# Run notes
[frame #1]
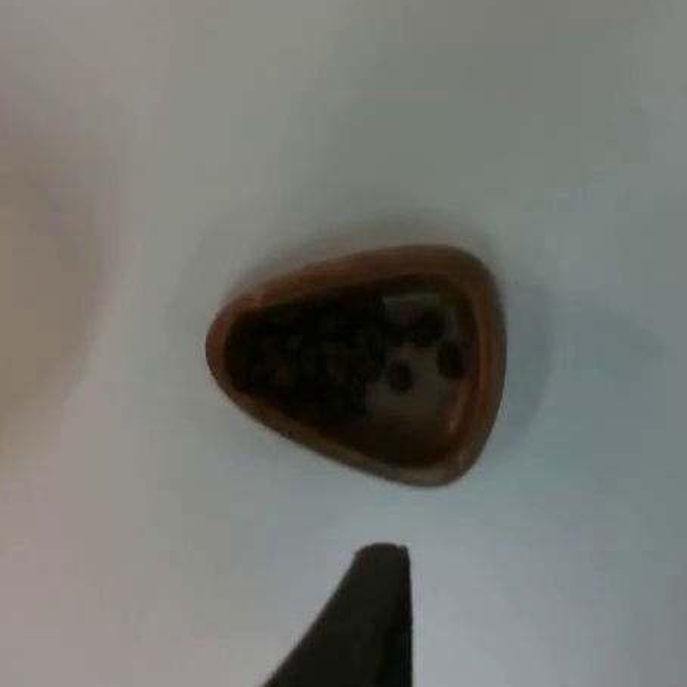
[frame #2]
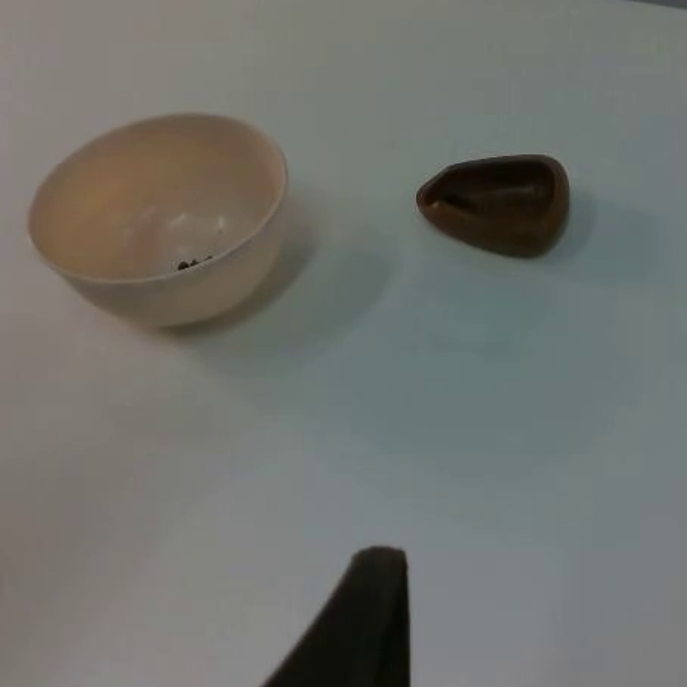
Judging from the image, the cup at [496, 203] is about 95 mm long.
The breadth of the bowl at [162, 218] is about 141 mm.
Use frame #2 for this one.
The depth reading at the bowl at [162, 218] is 589 mm.
